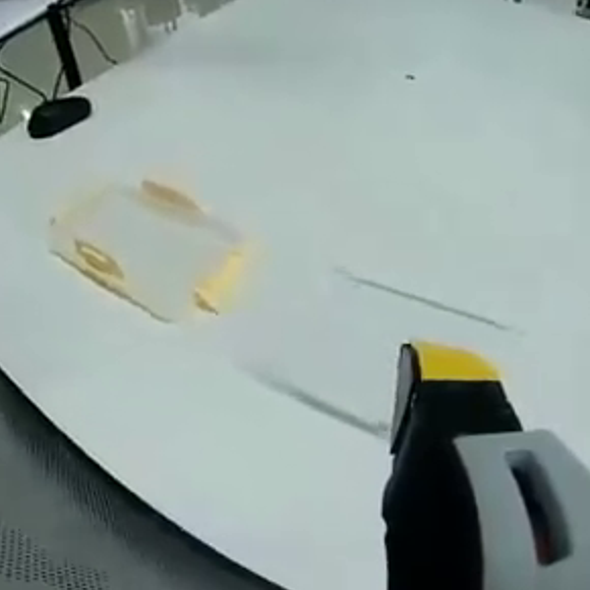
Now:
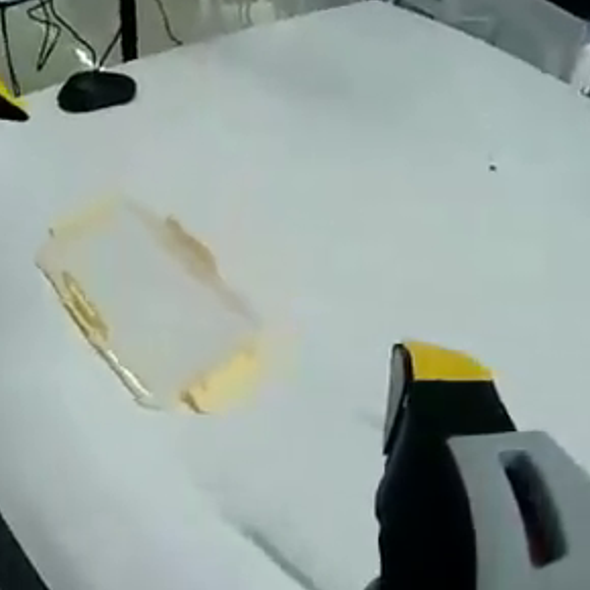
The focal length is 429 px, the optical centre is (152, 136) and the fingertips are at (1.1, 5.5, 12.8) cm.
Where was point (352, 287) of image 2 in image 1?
[314, 193]
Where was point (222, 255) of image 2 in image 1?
[200, 197]
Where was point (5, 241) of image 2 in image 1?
[19, 242]
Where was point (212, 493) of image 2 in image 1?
[234, 365]
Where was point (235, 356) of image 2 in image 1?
[227, 260]
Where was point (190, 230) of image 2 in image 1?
[165, 184]
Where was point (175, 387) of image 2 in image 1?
[188, 299]
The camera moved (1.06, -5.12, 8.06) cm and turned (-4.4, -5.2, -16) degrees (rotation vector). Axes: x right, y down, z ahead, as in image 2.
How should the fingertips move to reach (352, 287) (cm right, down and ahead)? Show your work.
In image 1: (314, 193)
Lens distortion: too large to triangulate
Depth by eye ≈ 29.9 cm
Right of the camera ≈ 15.9 cm
Down from the camera ≈ 12.0 cm
From the fingertips = (right, down, depth) - fingertips = (15.9, 12.0, 29.9) - (1.1, 5.5, 12.8) = (14.8, 6.5, 17.1) cm
Between the fingers? no
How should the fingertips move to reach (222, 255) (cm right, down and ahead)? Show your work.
In image 1: (200, 197)
Lens distortion: small
Without the rotation = (200, 197) rotated by (4.4, 5.2, 16) degrees = (225, 181)
Disparity in y = 181 - 255 = -74 px
Pixels from centre = 181 - 136 = 45 px
Depth = (focal length * move down - pixels from centre * move ahead) / disparity = (429 * (-5.12) - 45 * 8.06) / (-74) = (-2196.48 - 362.7) / (-74) = -2559.18 / (-74) = 34.6 cm
Right of the camera ≈ 5.9 cm
Down from the camera ≈ 10.0 cm
From the fingertips = (right, down, depth) - fingertips = (5.9, 10.0, 34.6) - (1.1, 5.5, 12.8) = (4.8, 4.5, 21.8) cm
Between the fingers? no
